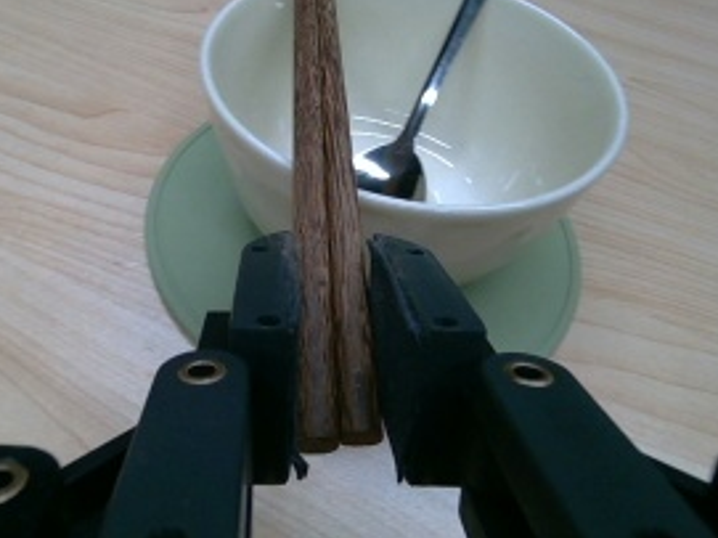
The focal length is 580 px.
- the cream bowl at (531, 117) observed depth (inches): 8.0
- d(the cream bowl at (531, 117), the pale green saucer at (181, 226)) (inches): 5.0
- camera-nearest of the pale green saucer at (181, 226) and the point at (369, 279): point at (369, 279)
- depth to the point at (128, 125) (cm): 23.7
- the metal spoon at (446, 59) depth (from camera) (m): 0.201
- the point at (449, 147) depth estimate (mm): 224
